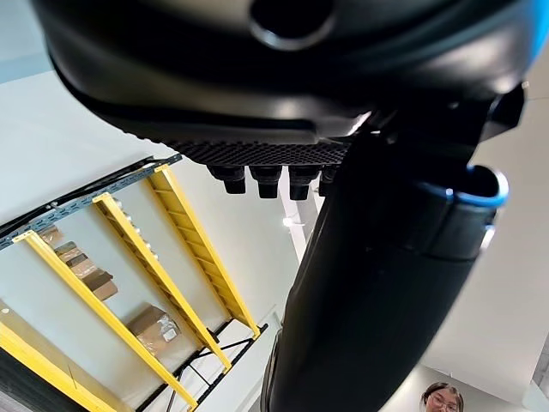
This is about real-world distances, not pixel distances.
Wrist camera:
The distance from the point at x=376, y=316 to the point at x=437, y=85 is 6 cm.
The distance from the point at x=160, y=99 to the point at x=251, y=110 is 2 cm.
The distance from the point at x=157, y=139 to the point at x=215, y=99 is 3 cm.
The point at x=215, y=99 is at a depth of 6 cm.
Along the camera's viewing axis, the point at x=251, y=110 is 6 cm out.
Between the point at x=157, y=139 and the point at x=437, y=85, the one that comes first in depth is the point at x=437, y=85.
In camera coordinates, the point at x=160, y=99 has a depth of 6 cm.
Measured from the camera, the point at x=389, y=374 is 8 cm away.
